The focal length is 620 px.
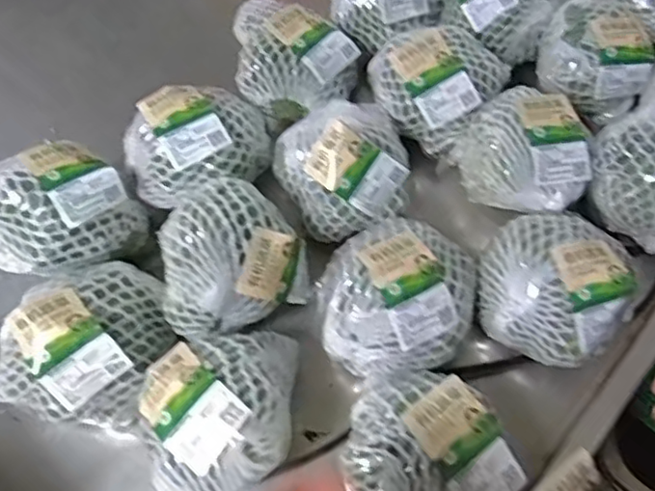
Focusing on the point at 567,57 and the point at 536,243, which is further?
the point at 567,57

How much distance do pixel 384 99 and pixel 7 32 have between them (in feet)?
1.648

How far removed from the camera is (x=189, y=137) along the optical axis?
55.7 centimetres

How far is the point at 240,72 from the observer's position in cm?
60.3

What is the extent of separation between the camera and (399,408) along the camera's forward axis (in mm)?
451

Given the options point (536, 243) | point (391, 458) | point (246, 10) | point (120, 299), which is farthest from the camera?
point (246, 10)

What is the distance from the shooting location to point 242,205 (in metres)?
0.508

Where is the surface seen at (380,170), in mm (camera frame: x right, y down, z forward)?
(48, -68, 549)

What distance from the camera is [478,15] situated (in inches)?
23.90

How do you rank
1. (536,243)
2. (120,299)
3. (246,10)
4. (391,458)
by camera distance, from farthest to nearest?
(246,10)
(120,299)
(536,243)
(391,458)

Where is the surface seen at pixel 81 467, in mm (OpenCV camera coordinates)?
(-203, 183, 566)

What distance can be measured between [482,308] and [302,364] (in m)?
0.169

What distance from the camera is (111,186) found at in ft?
1.815

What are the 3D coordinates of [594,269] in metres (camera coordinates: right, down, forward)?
(0.211, 0.019, 0.473)

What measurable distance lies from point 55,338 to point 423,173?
0.367m

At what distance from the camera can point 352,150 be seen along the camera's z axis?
0.539 m

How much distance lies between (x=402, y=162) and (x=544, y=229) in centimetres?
14.6

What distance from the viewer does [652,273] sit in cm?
56.1

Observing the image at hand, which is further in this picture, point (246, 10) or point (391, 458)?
point (246, 10)

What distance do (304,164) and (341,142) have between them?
4.1 centimetres

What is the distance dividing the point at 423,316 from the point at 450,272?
47 mm

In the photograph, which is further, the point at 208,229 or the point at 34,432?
the point at 34,432

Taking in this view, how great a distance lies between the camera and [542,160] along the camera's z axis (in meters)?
0.521
